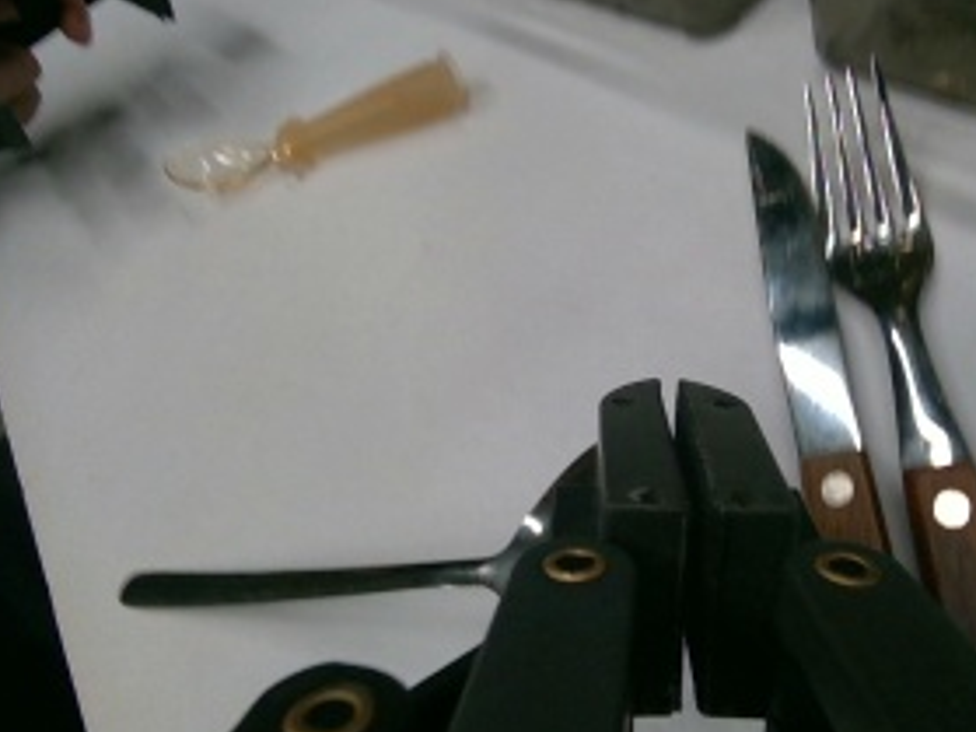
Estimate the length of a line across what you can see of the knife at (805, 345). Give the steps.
Real size ≈ 1.4 cm
Edges: (778, 352), (842, 337)
Size in pixels = √((842 − 778)² + (352 − 337)²) = 66 px
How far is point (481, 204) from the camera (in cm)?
24.3
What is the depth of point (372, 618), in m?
0.17
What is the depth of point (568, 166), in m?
0.24
